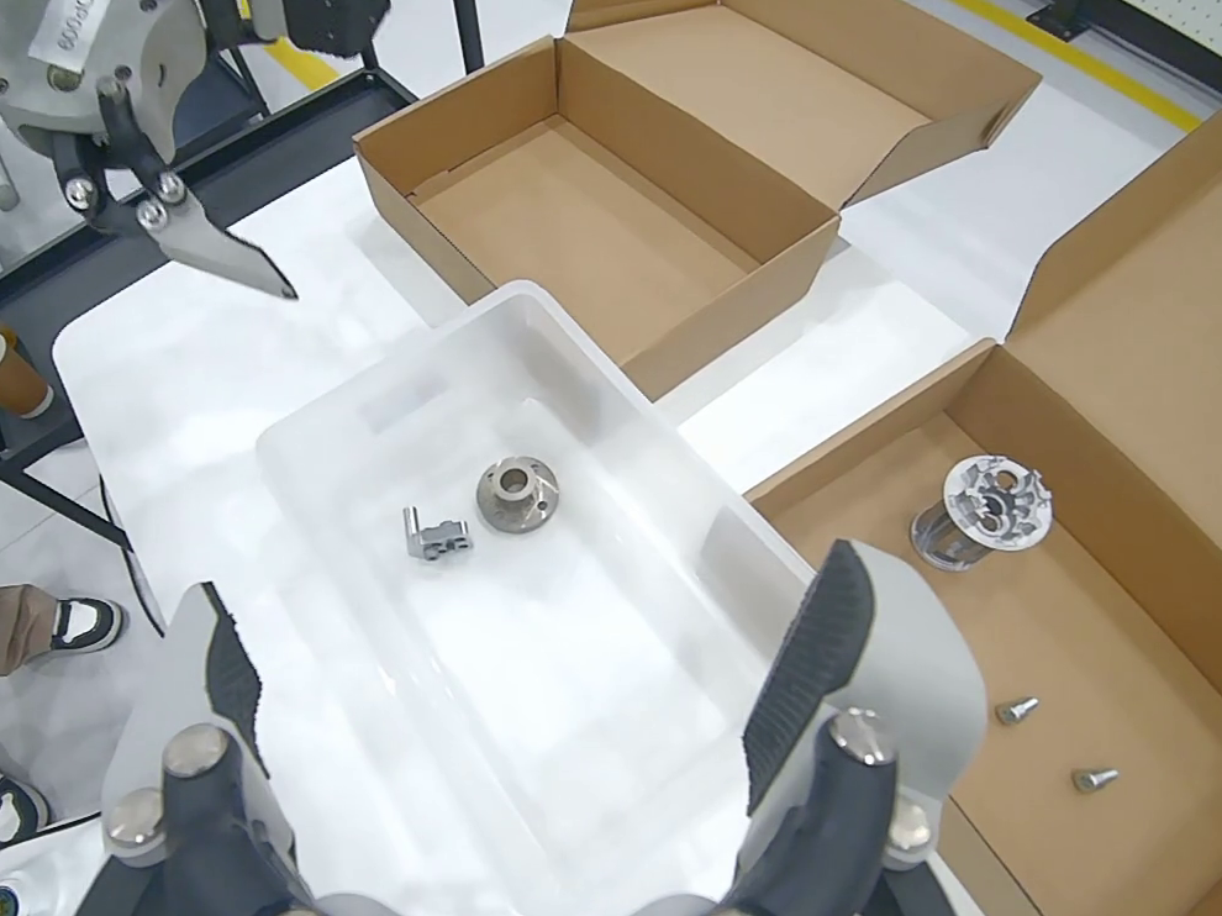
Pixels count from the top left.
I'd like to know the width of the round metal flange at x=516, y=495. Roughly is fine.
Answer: 2 in.
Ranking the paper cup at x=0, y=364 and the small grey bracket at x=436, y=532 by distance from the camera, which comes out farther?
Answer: The paper cup.
